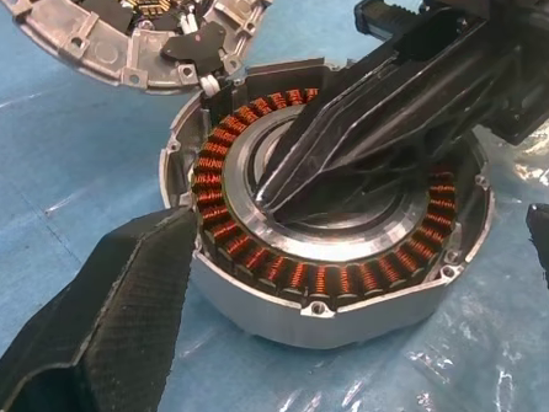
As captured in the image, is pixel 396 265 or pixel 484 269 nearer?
pixel 396 265

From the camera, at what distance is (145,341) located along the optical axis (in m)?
0.08

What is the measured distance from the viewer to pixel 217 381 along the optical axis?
0.13 m

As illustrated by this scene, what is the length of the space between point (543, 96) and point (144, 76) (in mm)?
113

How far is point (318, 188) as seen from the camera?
118 millimetres

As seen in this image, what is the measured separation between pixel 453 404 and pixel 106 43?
136 millimetres

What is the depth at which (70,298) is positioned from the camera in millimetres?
69

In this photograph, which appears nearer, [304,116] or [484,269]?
[304,116]

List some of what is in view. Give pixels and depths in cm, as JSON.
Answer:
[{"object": "motor housing", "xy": [283, 310], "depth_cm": 11.3}, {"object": "spoked rotor", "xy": [326, 209], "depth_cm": 12.4}]

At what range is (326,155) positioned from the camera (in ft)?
0.38

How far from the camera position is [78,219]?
0.525 ft

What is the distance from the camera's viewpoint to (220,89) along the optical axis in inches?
5.95

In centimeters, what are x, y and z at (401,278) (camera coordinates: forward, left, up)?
(11.8, -3.2, -1.8)

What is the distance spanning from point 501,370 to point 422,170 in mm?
60

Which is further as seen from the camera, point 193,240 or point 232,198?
point 232,198

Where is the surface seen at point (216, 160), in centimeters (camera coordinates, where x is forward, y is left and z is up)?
(14.2, 1.7, 1.3)

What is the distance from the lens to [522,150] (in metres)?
0.18

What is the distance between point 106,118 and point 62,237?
5.4 cm
